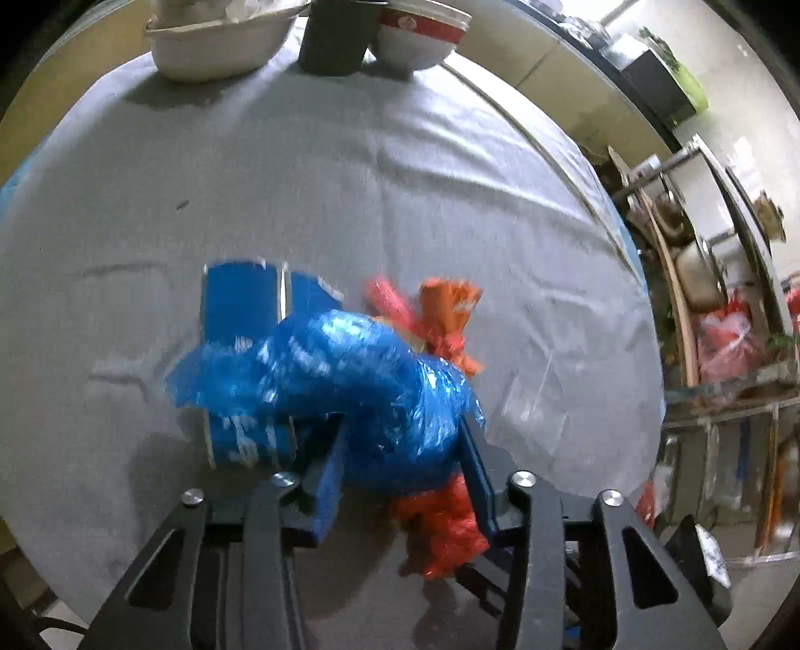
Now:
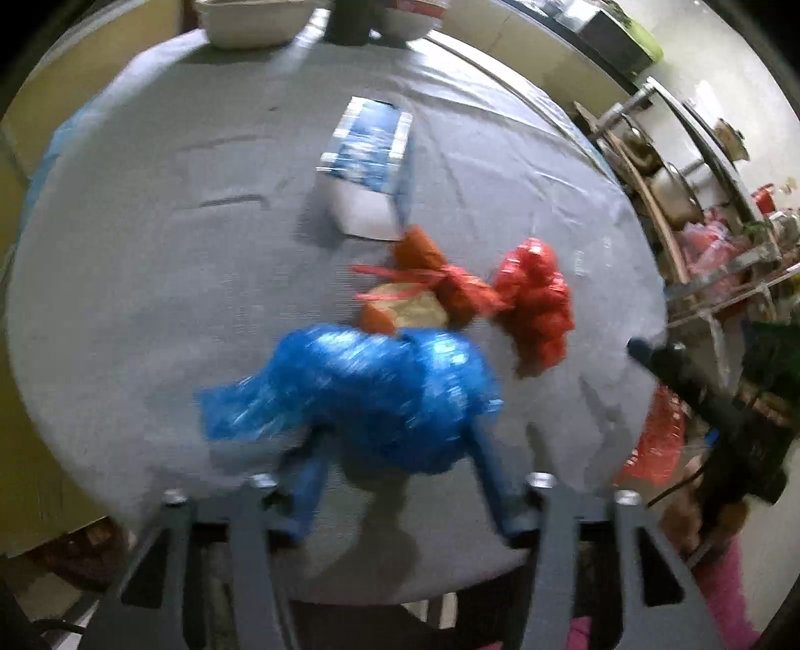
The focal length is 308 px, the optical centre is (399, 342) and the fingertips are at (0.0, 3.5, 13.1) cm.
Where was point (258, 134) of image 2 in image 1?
[153, 258]
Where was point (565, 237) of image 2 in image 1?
[551, 399]
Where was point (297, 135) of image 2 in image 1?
[196, 264]
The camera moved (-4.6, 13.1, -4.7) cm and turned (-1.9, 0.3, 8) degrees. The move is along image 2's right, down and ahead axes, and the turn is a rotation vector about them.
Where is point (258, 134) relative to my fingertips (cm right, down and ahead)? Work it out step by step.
Match in image 1: (153, 258)
Lens distortion: too large to triangulate
Estimated depth: about 18.3 cm
Right of the camera: about -11.2 cm
Down from the camera: about -16.5 cm
From the fingertips = (right, down, depth) - fingertips = (-11.2, -16.5, 18.3) - (0.0, 3.5, 13.1) = (-11.2, -20.0, 5.2) cm
Between the fingers? no
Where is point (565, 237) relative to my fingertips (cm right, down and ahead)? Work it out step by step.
Match in image 1: (551, 399)
Lens distortion: too large to triangulate
Estimated depth: about 27.5 cm
Right of the camera: about 17.4 cm
Down from the camera: about -11.1 cm
From the fingertips = (right, down, depth) - fingertips = (17.4, -11.1, 27.5) - (0.0, 3.5, 13.1) = (17.4, -14.6, 14.4) cm
Between the fingers? no
